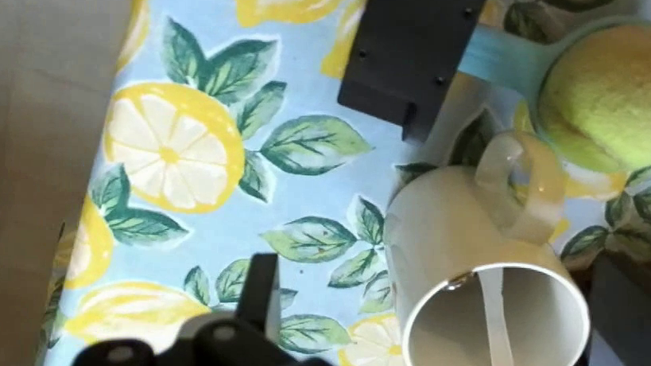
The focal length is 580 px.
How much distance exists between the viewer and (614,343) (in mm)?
145

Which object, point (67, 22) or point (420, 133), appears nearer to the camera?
point (420, 133)

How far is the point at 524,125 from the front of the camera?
1.059 ft

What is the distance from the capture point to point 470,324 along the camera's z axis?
0.987 feet

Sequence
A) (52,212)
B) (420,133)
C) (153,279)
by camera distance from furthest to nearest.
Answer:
(52,212)
(153,279)
(420,133)

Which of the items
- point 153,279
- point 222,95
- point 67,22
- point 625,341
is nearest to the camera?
point 625,341

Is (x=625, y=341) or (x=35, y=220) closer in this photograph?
(x=625, y=341)

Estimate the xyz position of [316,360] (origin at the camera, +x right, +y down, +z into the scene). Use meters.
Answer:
(-0.001, 0.030, 0.097)

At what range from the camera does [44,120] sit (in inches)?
44.23

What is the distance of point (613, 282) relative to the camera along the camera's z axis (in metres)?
0.145

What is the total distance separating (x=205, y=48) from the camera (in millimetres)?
302

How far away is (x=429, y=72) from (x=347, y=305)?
177 mm

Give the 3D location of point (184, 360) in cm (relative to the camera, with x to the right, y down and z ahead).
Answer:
(-2.8, 3.5, 11.3)

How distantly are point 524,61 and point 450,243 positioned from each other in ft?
0.296

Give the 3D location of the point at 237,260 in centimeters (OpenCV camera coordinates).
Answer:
(-5.5, 4.8, 36.0)

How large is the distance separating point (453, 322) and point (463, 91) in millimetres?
122

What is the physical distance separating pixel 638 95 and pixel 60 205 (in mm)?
1183

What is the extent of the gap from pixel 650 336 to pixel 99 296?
1.086ft

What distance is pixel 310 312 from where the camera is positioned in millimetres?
378

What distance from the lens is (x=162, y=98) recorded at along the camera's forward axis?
1.033 ft

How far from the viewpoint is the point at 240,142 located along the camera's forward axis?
32.6 centimetres

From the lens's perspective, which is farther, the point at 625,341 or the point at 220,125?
the point at 220,125

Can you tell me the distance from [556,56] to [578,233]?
5.02 inches
